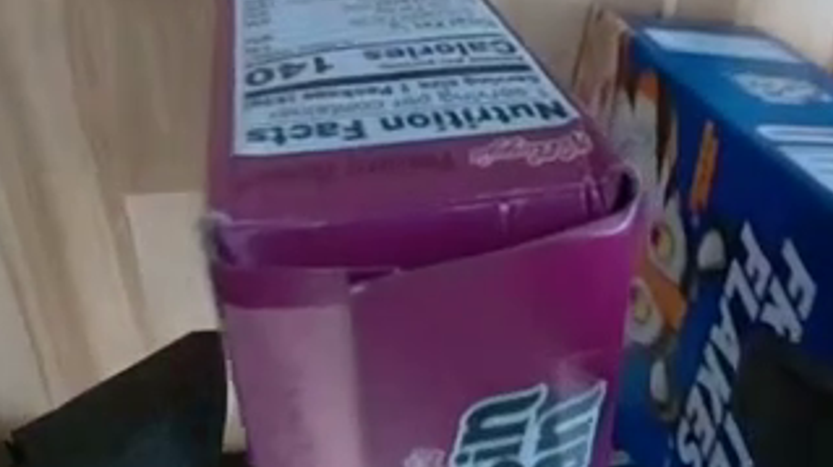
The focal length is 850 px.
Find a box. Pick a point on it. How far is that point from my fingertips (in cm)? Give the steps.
Where the fingertips would meet: at (498, 370), depth ≈ 10.9 cm
Box: at (426, 233), depth ≈ 7.5 cm
Forward = object depth - fingertip depth = 7.5 - 10.9 = -3.4 cm
Right of the fingertips ≈ -1.0 cm
Down from the fingertips ≈ -1.8 cm
Straight-line distance = √(forward² + right² + down²) = √((-3.4)² + (-1.0)² + (-1.8)²) = 4.0 cm
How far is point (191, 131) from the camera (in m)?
0.193
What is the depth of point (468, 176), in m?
0.078
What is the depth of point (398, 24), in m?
0.111
